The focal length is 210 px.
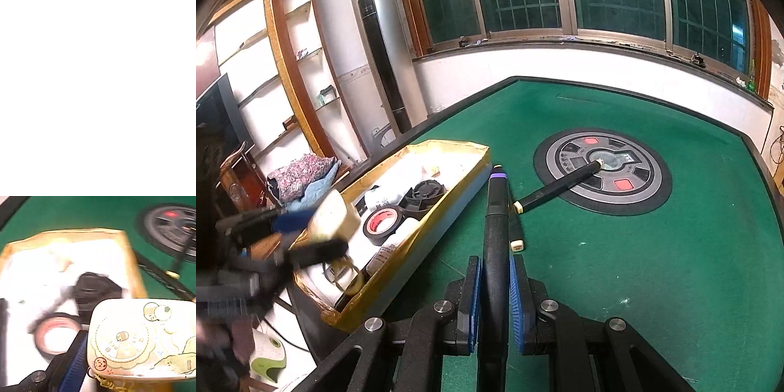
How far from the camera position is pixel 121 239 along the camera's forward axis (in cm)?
29.5

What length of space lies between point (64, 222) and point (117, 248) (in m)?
0.161

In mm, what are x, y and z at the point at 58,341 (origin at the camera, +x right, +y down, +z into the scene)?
(-44, 50, 224)

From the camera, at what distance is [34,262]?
0.293 meters

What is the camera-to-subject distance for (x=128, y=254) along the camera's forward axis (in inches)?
10.50

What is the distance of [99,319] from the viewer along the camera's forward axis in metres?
0.115

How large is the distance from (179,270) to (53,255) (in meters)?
0.183

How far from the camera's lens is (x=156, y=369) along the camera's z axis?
0.097 meters

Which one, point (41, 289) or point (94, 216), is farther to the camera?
point (94, 216)

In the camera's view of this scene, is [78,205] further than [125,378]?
Yes

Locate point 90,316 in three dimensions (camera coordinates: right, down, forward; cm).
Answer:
(-0.9, 2.4, 23.5)

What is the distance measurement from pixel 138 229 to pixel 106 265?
0.147 meters

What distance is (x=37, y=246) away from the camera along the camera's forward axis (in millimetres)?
308

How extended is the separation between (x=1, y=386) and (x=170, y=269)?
0.267 meters

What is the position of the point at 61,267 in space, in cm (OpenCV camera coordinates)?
(-5.0, -3.6, 28.9)

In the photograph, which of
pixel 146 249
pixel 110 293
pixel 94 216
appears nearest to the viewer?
pixel 110 293

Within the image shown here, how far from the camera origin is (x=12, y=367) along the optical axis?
207 millimetres

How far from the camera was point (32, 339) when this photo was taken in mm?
226

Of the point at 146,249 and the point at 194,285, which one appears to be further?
the point at 146,249

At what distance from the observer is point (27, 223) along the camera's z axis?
0.408 metres

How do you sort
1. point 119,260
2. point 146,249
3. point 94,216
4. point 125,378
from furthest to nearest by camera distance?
point 94,216 > point 146,249 > point 119,260 > point 125,378

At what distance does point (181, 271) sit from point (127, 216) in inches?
7.10

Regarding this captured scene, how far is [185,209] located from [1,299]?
16.98 inches
